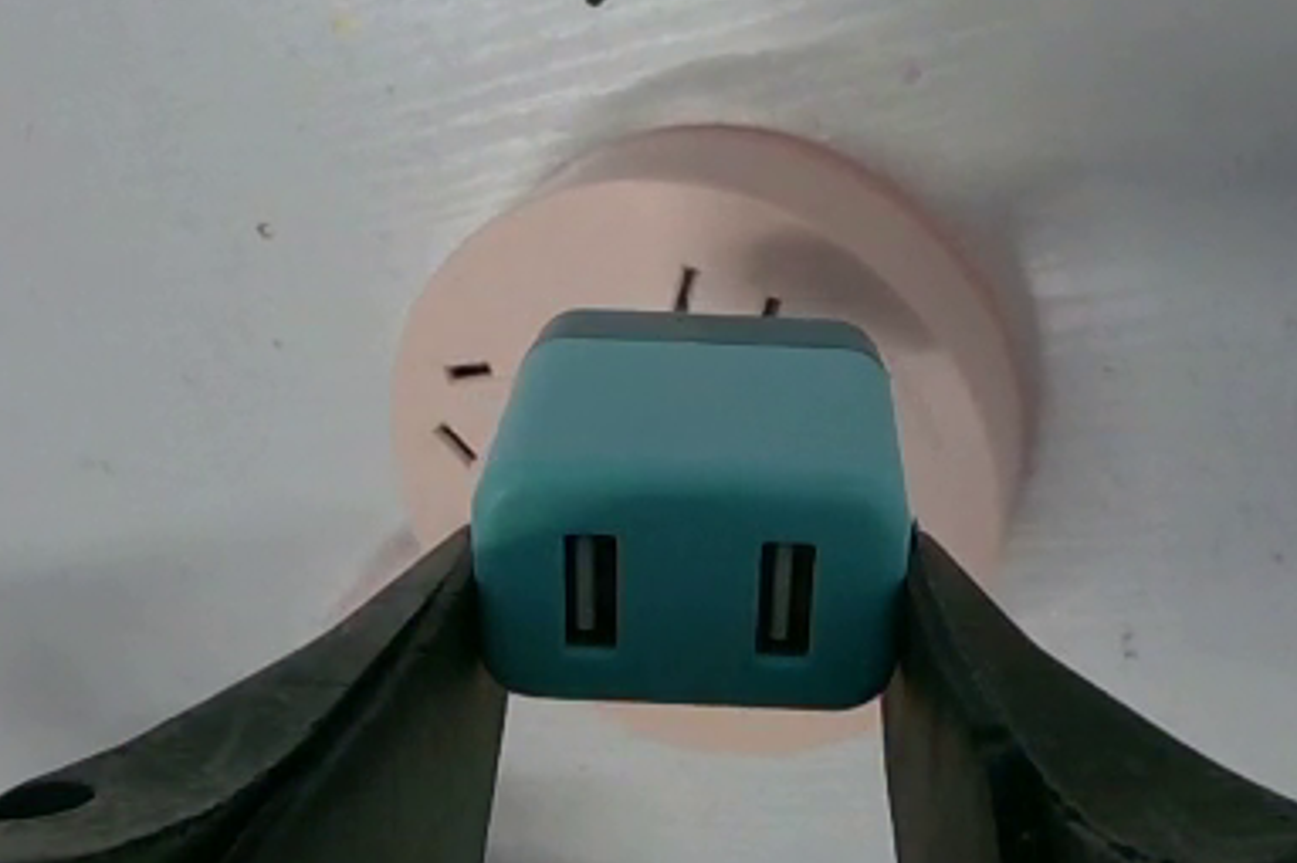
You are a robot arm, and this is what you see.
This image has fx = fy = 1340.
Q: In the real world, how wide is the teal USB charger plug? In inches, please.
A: ~1.6 inches
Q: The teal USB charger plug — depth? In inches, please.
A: ~4.8 inches
